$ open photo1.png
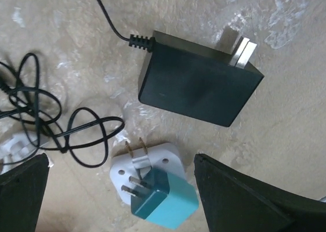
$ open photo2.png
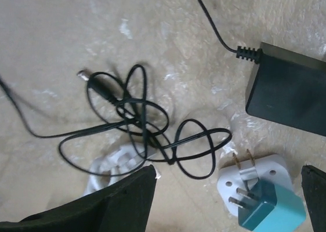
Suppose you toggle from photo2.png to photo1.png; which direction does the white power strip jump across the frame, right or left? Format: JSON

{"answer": "left"}

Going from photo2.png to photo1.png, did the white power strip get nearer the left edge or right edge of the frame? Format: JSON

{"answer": "left edge"}

